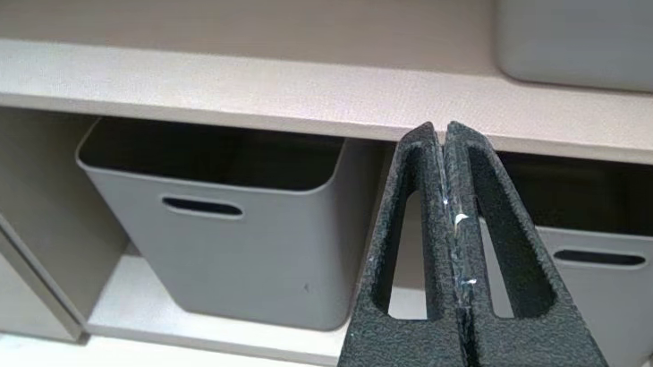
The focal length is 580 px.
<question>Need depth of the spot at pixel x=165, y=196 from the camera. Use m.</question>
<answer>0.581</answer>
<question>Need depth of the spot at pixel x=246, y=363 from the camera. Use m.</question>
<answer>0.793</answer>
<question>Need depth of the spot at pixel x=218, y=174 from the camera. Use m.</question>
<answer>0.835</answer>
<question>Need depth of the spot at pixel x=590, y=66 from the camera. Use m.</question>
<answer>0.412</answer>
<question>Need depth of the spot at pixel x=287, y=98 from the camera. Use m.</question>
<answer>0.458</answer>
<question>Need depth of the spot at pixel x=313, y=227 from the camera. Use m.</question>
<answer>0.576</answer>
